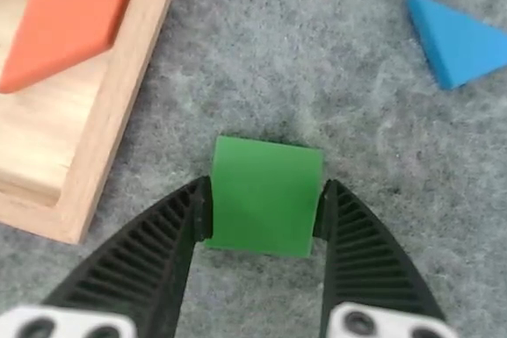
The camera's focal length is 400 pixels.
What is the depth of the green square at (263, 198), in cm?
13.0
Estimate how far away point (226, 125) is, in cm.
13.9
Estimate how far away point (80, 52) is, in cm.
12.7
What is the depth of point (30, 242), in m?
0.13
